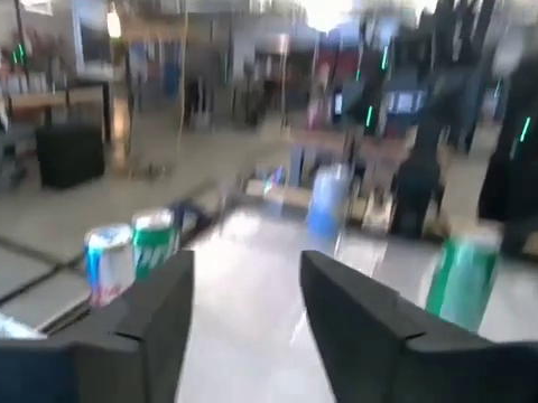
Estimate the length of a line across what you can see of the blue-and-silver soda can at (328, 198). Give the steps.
True size ≈ 5.8 cm
Edge pixels: (312, 195), (346, 203)
Size in the image = √((346 - 312)² + (203 - 195)²) = 35 px
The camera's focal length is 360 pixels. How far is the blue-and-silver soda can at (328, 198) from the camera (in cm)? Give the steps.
Distance = focal length · true size / size in the image = 360 · 5.8 / 35 = 59.7 cm
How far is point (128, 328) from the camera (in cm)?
6.1
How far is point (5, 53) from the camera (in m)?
3.544
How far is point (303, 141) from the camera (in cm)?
191.3
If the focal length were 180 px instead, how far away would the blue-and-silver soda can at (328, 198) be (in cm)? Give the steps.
Distance = focal length · true size / size in the image = 180 · 5.8 / 35 = 29.8 cm
